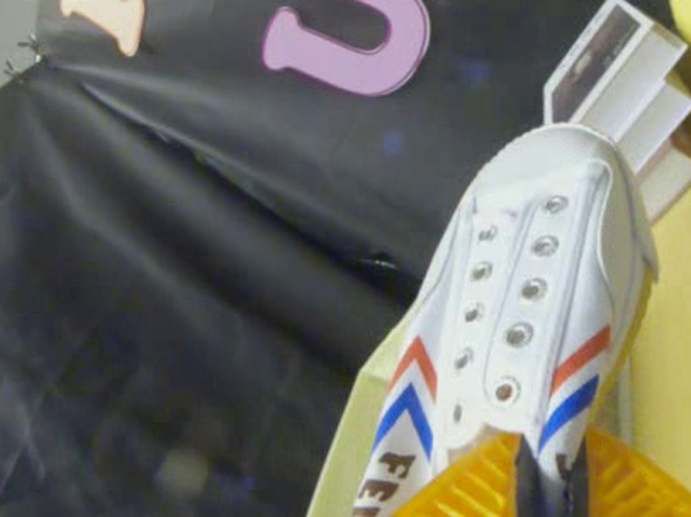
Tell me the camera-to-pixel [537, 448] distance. 12.2 cm
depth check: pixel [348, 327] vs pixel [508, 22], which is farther pixel [348, 327]
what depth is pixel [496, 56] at 93.1 cm
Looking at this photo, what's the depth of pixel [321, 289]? 123.4 cm
